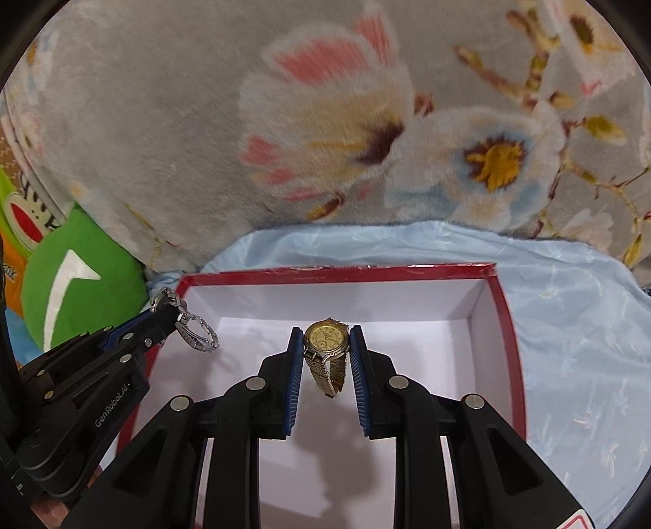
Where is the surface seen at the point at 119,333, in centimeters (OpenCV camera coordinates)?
(-12.0, 3.4, 10.6)

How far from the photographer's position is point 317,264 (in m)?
0.29

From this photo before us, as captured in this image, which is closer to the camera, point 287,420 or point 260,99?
point 287,420

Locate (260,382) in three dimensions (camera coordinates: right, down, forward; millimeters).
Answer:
(-22, 36, 76)

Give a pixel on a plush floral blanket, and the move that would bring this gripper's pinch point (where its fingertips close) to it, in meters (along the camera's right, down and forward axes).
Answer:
(204, 122), offset (-0.121, -0.183, 0.063)

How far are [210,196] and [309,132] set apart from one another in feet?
0.51

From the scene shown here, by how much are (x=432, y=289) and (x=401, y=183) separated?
11.5 centimetres

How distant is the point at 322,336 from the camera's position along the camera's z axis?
0.11 metres

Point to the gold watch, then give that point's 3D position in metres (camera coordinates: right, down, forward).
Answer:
(326,338), at (0.000, 0.030, 0.113)

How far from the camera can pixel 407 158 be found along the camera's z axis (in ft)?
0.71

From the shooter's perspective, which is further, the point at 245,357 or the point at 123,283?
the point at 123,283

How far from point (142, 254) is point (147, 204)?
0.490ft

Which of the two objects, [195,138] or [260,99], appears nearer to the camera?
[260,99]

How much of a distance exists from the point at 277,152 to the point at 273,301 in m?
0.15

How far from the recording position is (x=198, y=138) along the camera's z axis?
208 millimetres

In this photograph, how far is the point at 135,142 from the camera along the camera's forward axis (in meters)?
0.20

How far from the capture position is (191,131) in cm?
20.0

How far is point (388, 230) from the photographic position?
0.966ft

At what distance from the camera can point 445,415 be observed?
0.06 metres

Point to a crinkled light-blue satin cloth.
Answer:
(570, 326)
